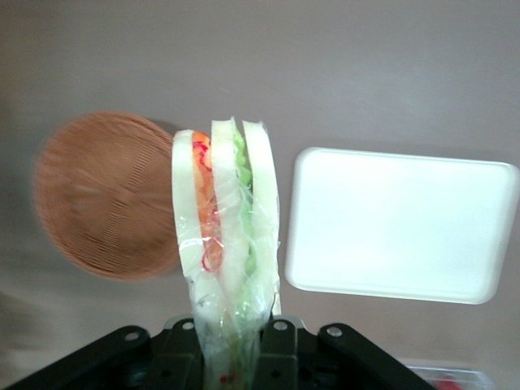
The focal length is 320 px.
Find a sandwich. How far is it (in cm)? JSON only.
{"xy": [227, 244], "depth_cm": 14.6}
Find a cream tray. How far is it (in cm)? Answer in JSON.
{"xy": [402, 223], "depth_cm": 56.9}
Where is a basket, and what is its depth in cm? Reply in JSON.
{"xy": [106, 196], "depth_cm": 57.7}
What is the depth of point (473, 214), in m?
0.561
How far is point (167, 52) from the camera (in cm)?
53.3
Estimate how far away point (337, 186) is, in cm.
56.1
